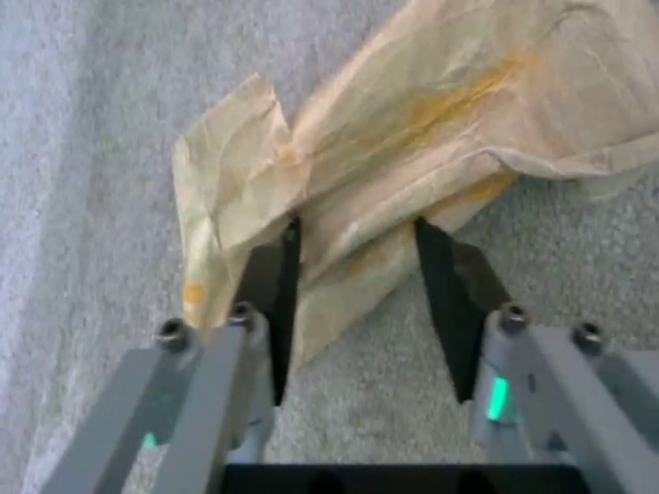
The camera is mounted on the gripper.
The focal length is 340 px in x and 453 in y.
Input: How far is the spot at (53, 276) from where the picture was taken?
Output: 24.0 centimetres
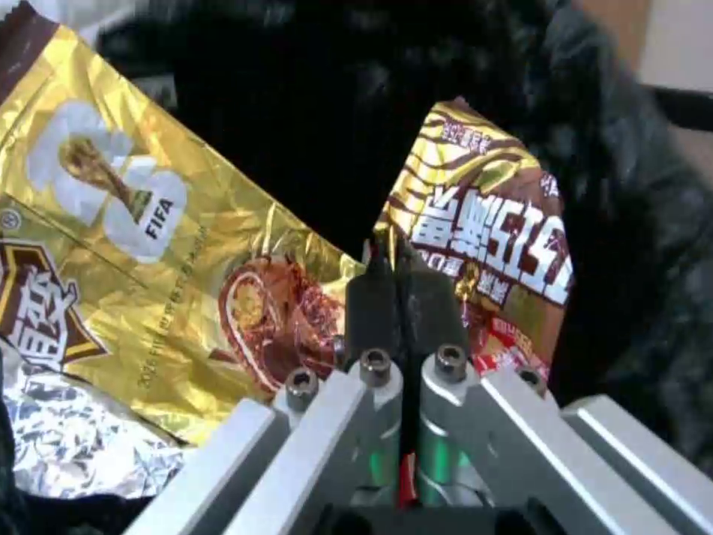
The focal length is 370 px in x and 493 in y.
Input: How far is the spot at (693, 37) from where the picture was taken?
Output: 59.7 centimetres
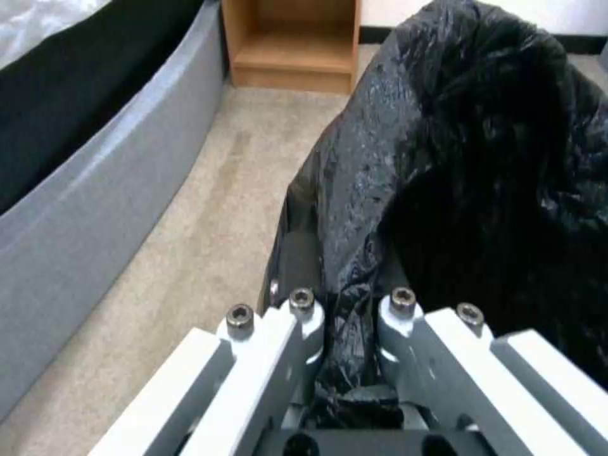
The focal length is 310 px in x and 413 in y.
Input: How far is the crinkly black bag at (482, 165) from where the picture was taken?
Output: 15.3 centimetres
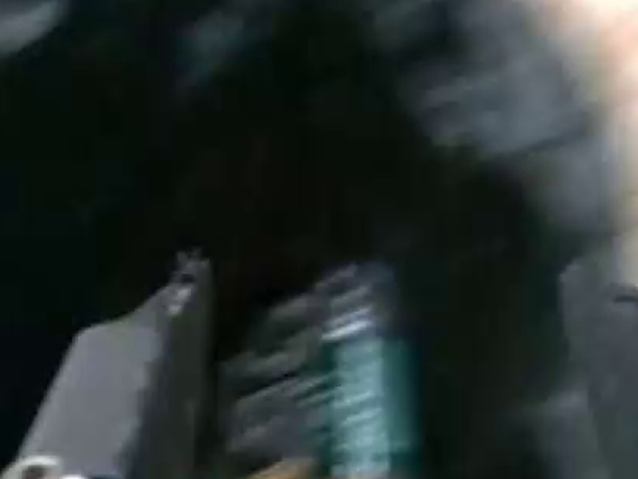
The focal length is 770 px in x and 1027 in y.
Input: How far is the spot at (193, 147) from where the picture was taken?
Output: 27.8 centimetres
